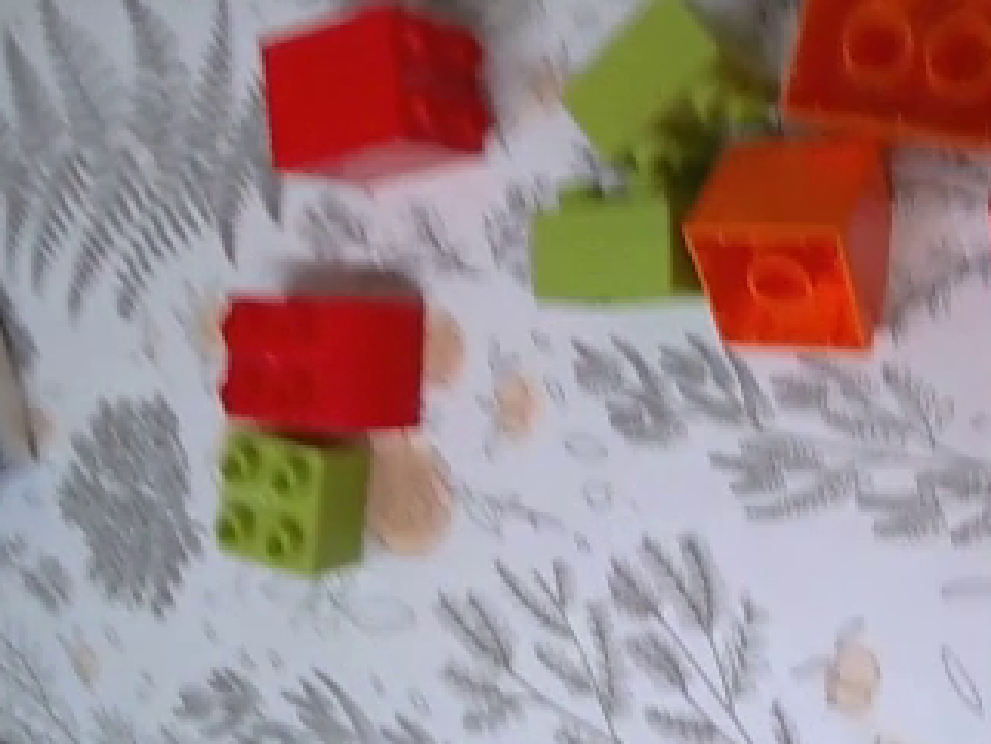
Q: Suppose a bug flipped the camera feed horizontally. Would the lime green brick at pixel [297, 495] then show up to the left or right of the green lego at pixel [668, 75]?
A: right
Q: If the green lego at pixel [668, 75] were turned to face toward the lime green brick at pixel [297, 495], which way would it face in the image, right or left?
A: left
